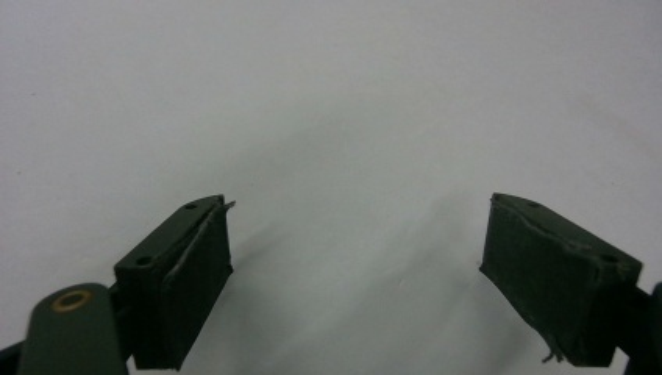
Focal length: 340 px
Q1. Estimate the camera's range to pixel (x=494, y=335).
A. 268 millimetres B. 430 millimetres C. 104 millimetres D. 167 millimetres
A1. C

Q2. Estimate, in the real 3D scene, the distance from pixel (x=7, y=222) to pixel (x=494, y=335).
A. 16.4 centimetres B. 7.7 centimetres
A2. A

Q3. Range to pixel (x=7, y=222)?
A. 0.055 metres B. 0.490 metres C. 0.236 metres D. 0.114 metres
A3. D

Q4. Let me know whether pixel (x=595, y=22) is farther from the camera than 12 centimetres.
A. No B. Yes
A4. B

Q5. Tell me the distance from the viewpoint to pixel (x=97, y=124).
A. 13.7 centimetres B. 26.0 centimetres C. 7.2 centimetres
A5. A

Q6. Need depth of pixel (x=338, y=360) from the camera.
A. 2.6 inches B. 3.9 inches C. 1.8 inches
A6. B

